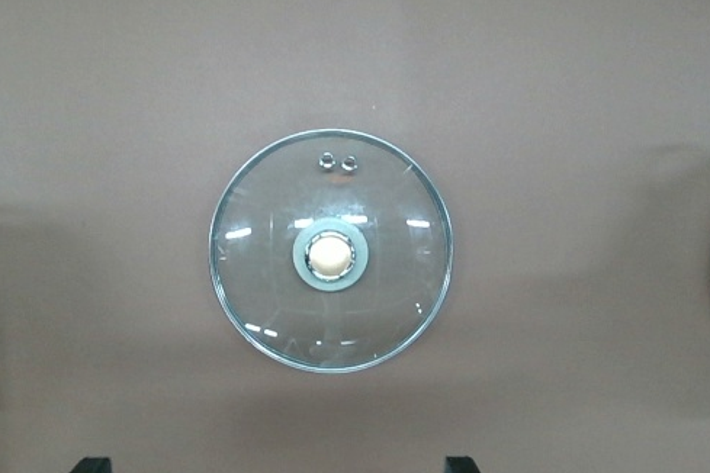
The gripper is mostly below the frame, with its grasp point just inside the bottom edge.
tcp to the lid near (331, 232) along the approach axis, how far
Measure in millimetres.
~351 millimetres
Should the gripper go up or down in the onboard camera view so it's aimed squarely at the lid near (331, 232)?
Up
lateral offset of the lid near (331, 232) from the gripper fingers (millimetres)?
25 millimetres to the right
